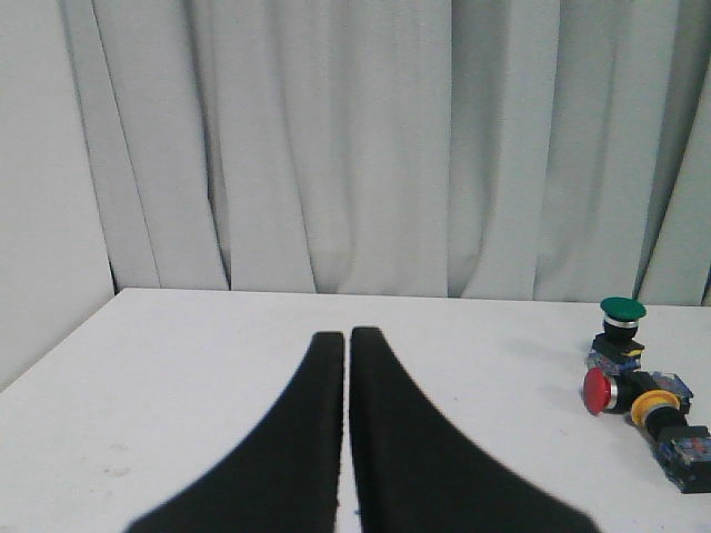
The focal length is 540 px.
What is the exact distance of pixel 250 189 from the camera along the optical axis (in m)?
0.655

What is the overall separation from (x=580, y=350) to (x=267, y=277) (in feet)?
1.260

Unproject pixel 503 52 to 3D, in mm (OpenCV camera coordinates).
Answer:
(152, -194, 562)

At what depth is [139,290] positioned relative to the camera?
732 millimetres

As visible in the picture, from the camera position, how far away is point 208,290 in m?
0.732

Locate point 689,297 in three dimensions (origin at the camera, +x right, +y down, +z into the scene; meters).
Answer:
(0.390, 0.064, 0.643)

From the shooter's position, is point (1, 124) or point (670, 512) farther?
point (1, 124)

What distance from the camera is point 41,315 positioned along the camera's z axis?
1.890ft

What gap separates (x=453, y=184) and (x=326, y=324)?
22.3 centimetres

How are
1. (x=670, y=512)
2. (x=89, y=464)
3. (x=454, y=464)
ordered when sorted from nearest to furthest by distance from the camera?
(x=454, y=464) → (x=670, y=512) → (x=89, y=464)

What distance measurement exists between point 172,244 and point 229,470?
2.221 feet

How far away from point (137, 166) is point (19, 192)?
149 millimetres

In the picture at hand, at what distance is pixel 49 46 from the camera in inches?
22.56

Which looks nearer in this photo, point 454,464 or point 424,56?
point 454,464

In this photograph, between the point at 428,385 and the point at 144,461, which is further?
the point at 428,385

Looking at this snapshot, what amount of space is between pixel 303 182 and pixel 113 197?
235 mm

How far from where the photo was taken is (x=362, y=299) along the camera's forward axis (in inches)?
27.65

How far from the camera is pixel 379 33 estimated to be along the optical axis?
58.3cm

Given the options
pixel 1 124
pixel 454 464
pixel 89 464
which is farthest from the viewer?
pixel 1 124

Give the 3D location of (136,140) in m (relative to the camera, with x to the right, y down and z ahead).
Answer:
(-0.259, -0.120, 0.646)

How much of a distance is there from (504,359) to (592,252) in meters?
0.177

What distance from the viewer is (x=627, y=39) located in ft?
1.816

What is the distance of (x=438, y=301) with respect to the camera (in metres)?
0.691
